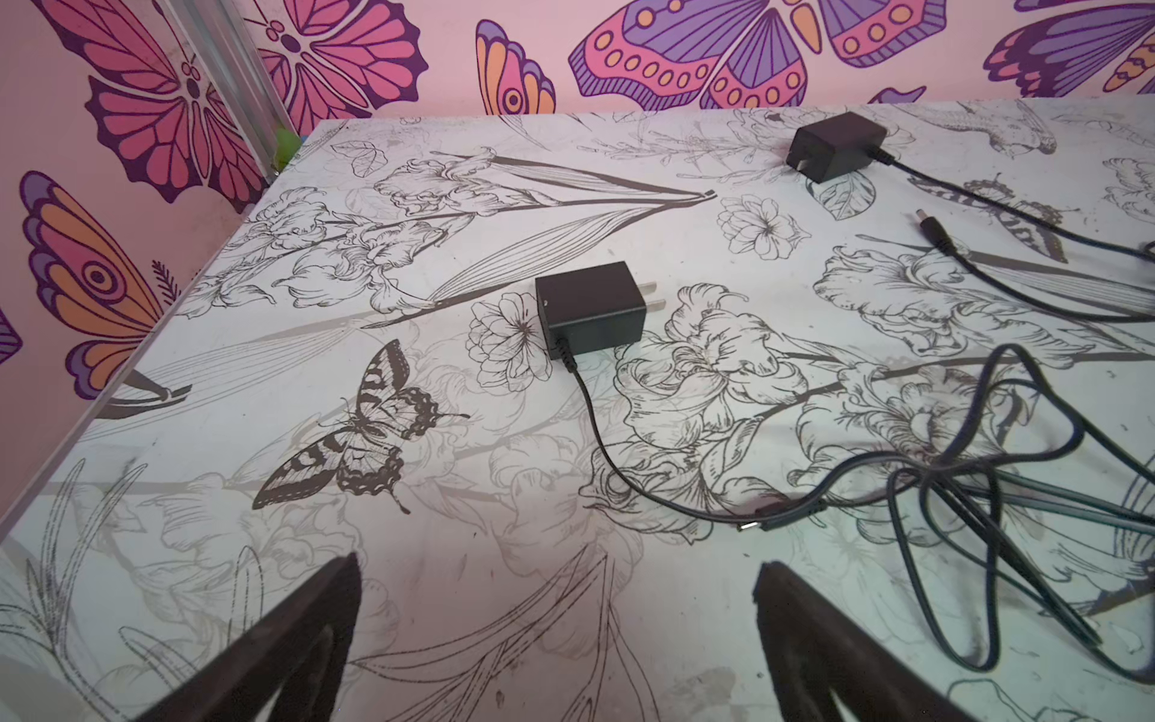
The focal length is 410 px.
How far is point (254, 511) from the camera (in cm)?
16.7
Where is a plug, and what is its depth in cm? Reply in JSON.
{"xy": [836, 146], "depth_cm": 27.5}
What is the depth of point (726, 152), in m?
0.323
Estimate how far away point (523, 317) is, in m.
0.225
